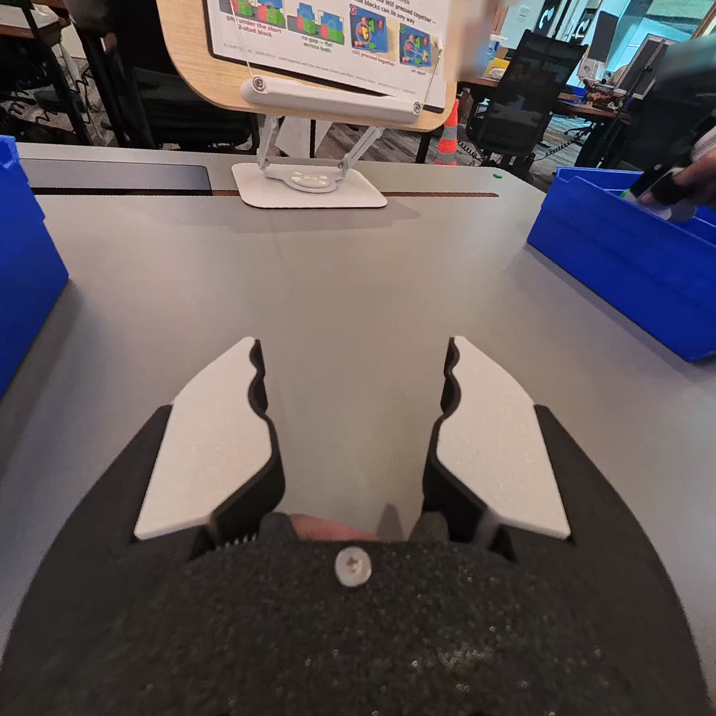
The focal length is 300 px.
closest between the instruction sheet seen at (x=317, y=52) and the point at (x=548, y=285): instruction sheet seen at (x=317, y=52)
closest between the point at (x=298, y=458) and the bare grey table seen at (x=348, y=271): point at (x=298, y=458)
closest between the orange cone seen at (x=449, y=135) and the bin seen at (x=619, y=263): bin
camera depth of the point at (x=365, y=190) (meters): 0.510
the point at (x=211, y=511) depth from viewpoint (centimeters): 6.1
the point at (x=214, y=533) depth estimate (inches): 2.4
